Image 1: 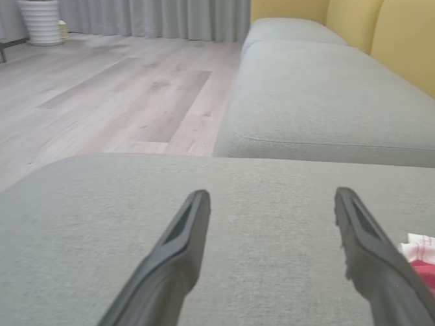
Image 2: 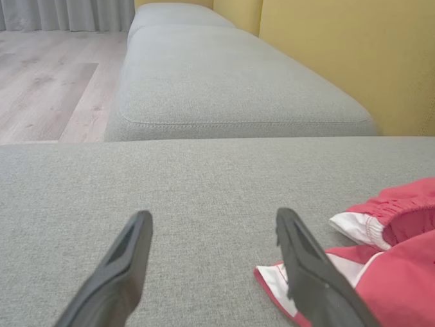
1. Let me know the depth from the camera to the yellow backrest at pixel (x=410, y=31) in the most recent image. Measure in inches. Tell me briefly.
Depth: 25.6 inches.
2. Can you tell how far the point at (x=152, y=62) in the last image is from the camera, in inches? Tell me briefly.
33.1 inches.
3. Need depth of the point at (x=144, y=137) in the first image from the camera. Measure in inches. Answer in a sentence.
Its depth is about 54.4 inches.
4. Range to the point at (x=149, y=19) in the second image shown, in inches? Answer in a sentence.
The point at (x=149, y=19) in the second image shown sits about 67.0 inches away.
